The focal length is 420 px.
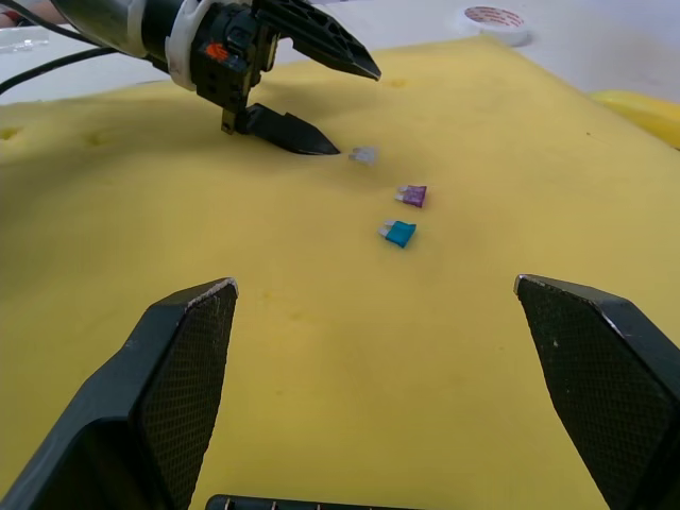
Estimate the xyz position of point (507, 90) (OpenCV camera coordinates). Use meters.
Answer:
(0.158, -0.159, 0.398)

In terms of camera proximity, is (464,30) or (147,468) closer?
(147,468)

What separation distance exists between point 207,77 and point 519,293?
0.237 m

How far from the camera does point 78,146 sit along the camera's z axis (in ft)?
0.924

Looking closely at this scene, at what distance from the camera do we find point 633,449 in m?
0.065

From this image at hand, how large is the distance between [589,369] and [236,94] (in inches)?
10.06

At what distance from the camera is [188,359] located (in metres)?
0.071

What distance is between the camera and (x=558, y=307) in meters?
0.087

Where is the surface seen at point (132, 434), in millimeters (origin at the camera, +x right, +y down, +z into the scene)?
(-28, 24, 57)

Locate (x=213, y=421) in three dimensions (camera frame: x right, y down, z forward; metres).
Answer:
(-0.026, 0.033, 0.085)

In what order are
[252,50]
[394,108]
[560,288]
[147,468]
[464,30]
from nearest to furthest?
[147,468]
[560,288]
[252,50]
[394,108]
[464,30]

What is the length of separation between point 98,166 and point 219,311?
23.1 cm

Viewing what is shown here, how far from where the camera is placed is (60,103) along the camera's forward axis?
318mm

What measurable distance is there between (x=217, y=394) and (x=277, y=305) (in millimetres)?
117

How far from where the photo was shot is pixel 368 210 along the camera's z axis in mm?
258

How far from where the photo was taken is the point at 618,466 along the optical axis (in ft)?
0.223

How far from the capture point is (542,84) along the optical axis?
41.7 centimetres

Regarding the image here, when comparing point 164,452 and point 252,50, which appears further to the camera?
point 252,50

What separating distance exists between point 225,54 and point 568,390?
0.255m

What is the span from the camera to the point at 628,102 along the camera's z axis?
40.5 centimetres

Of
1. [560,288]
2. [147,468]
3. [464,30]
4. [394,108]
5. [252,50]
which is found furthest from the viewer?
[464,30]

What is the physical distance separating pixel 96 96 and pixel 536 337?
0.361 m

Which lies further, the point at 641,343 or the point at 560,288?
the point at 560,288
